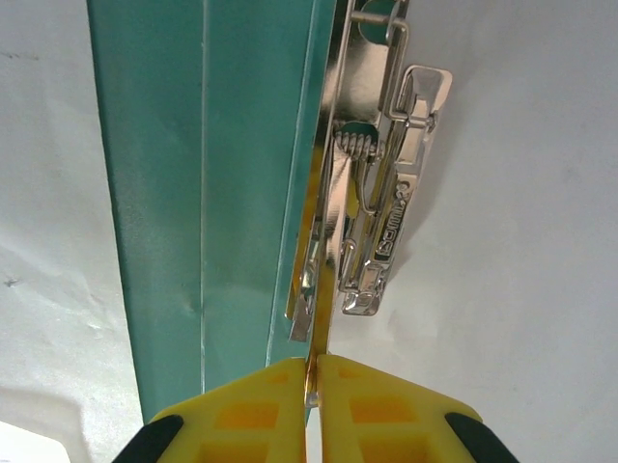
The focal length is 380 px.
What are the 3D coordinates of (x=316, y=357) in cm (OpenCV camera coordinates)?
(0.1, 3.0, 8.9)

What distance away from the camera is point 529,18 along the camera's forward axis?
0.254 feet

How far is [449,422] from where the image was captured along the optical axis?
0.060 meters

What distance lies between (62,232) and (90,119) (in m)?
0.030

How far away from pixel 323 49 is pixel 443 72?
2.6cm

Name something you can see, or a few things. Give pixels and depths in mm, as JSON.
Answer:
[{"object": "metal clip", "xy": [381, 222], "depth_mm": 91}, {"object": "teal folder", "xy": [208, 193], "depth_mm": 88}]

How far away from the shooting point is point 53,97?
73 mm

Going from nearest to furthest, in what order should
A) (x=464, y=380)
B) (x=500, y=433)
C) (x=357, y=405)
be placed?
(x=357, y=405), (x=464, y=380), (x=500, y=433)

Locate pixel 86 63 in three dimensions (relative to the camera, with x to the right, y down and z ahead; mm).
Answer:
(-42, -32, 71)

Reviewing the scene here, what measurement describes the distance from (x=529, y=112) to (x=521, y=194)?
22mm

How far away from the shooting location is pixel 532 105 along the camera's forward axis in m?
0.087

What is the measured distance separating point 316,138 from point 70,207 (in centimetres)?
5.8

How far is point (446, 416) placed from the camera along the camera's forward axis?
62mm

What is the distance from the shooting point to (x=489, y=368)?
13.8 centimetres

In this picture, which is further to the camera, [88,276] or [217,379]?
[217,379]

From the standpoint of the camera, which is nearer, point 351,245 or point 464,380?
point 351,245

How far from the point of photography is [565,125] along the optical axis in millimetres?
91

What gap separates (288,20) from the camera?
0.235 feet
